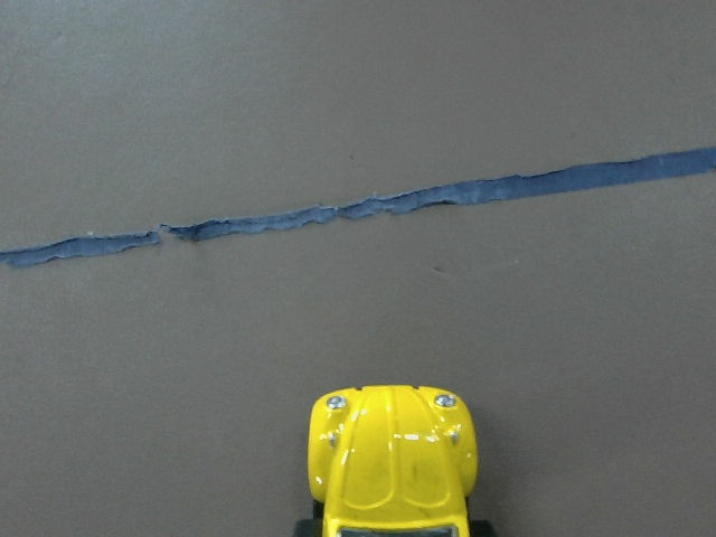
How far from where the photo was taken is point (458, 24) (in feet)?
0.712

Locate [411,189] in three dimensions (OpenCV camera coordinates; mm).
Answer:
(20, -31, 196)

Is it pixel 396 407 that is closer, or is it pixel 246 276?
pixel 396 407

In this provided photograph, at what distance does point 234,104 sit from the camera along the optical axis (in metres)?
0.210

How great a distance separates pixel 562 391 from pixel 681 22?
161mm

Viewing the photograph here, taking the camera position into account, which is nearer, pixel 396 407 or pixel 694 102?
pixel 396 407

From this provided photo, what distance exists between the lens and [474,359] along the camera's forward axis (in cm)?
17.6

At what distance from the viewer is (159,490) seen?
0.168 m

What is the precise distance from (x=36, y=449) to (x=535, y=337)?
0.173m

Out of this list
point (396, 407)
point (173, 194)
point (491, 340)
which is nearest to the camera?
point (396, 407)

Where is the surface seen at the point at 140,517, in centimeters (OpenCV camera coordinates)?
(-7.0, 7.9, 16.6)

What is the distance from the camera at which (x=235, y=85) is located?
0.699 feet

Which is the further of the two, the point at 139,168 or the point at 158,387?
the point at 139,168

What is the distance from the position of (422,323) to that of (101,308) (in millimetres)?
115

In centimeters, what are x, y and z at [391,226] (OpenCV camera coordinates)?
(1.2, -1.7, 19.2)

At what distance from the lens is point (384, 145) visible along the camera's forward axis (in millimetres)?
202

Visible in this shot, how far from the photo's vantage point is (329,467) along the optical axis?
13.7 centimetres

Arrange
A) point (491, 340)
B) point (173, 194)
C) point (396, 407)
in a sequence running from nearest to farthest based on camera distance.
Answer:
1. point (396, 407)
2. point (491, 340)
3. point (173, 194)

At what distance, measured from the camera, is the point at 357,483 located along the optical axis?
12.8 cm

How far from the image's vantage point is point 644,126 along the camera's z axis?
19.9cm

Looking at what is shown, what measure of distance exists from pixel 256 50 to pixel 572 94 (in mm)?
129

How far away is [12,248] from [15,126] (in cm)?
5.4

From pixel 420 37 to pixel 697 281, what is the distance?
0.141m
